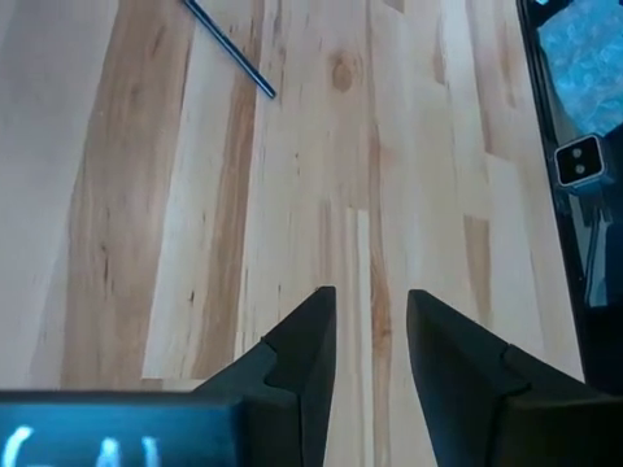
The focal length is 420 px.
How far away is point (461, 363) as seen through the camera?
2.78 inches

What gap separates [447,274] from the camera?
31.0cm

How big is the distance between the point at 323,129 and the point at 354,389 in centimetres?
17.5

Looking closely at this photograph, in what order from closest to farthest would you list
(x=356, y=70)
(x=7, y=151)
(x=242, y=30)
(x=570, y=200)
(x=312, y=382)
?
(x=312, y=382) → (x=7, y=151) → (x=242, y=30) → (x=356, y=70) → (x=570, y=200)

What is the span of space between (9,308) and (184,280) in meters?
0.073

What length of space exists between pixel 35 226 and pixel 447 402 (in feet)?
0.650

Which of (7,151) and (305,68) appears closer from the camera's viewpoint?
(7,151)

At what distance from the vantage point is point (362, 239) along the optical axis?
0.931ft

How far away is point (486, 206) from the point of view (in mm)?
355

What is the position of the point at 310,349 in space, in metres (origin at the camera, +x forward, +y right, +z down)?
(0.071, 0.000, 0.019)

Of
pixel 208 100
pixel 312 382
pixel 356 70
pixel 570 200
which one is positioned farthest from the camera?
pixel 570 200

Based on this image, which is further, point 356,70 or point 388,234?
point 356,70

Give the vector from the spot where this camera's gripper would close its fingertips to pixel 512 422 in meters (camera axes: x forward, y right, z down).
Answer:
(-0.053, 0.009, 0.006)

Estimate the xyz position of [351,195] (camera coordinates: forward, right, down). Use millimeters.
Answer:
(291, 28, -26)

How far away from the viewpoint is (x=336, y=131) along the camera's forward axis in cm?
30.2

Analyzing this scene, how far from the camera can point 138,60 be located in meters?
0.248

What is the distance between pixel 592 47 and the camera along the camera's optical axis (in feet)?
6.873

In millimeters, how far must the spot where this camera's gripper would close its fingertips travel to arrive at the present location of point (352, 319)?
156

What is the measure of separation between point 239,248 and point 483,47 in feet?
1.170

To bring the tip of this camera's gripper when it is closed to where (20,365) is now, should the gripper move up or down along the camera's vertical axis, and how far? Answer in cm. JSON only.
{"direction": "down", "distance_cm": 3.5}

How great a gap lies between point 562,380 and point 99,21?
0.280 metres

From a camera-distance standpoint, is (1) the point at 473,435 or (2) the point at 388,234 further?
(2) the point at 388,234

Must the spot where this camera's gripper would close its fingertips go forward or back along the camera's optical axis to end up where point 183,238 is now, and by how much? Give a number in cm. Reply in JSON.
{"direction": "forward", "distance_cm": 12.1}

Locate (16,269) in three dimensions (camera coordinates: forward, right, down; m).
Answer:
(0.192, -0.129, 0.016)

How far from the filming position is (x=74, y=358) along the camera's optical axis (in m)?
0.191

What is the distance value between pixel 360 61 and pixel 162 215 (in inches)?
8.06

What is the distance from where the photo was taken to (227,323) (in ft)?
0.742
